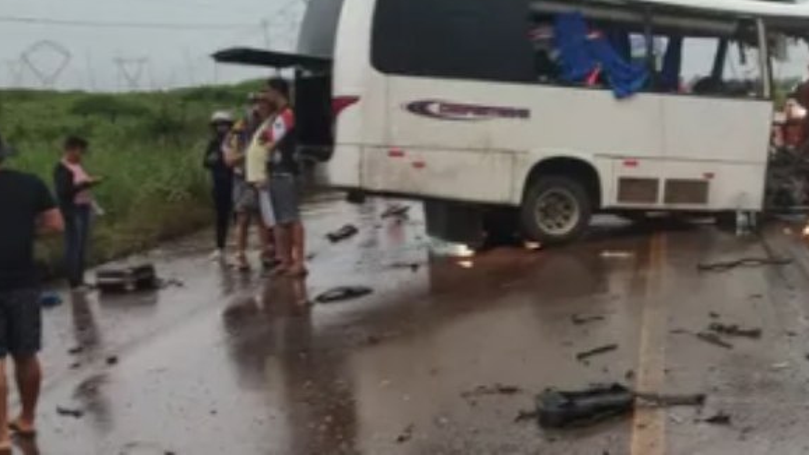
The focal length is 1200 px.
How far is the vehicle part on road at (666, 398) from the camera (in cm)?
642.6
